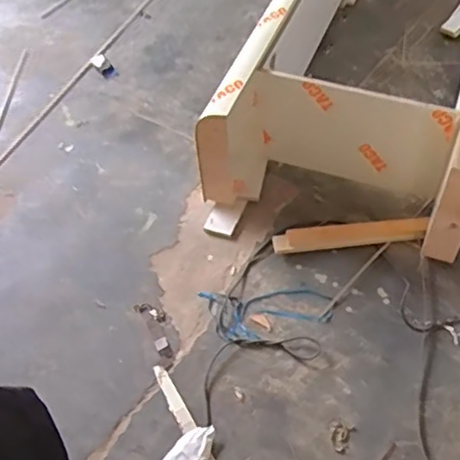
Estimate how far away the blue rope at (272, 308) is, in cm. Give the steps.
Opposite edges: (214, 320), (333, 313)
True span ~ 34.8 cm
Apparent span = sqrt((333 - 214)**2 + (320 - 313)**2) = 119 px
Focal length ~ 590 px
Distance = focal length * true span / apparent span = 590 * 34.8 / 119 = 172.5 cm
